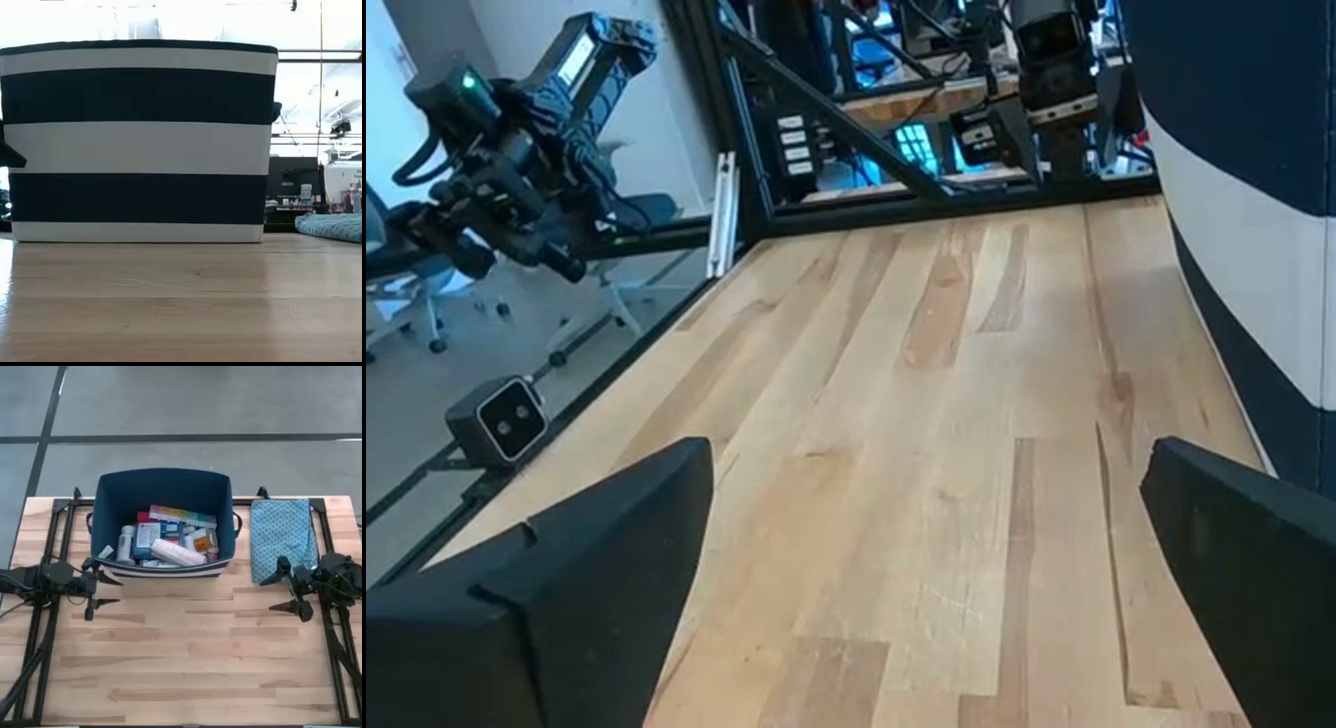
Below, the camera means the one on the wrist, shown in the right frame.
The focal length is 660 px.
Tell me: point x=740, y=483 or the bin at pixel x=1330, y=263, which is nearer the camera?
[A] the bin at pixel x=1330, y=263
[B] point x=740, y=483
A
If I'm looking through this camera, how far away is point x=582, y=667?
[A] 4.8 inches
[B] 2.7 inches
B
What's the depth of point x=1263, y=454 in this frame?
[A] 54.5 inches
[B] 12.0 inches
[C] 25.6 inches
B
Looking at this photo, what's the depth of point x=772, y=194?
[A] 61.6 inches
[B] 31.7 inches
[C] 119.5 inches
B
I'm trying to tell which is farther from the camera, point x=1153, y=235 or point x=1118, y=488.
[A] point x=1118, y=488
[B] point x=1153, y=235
B
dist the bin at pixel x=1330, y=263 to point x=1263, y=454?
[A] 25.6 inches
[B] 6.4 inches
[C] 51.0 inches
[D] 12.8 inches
B
